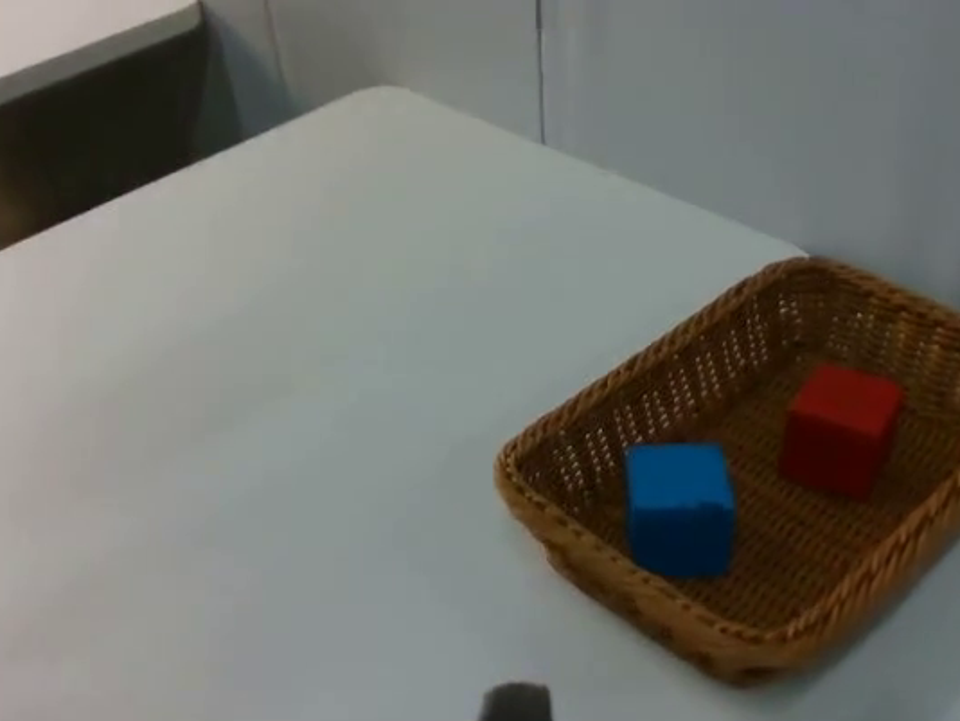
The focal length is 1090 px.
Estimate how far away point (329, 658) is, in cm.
55.9
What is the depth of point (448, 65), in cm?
100.2
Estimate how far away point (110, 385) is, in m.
0.736
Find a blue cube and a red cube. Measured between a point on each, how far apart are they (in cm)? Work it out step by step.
Blue cube: pixel (684, 513), depth: about 54.2 cm
Red cube: pixel (842, 414), depth: about 58.9 cm
Gap across the image: about 10.5 cm
Depth gap = 58.9 - 54.2 = 4.7 cm
Straight-line distance = sqrt(gap across the image^2 + depth gap^2) = sqrt(10.5^2 + 4.7^2) = 11.5 cm
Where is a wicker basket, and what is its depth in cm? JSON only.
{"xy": [818, 558], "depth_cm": 58.2}
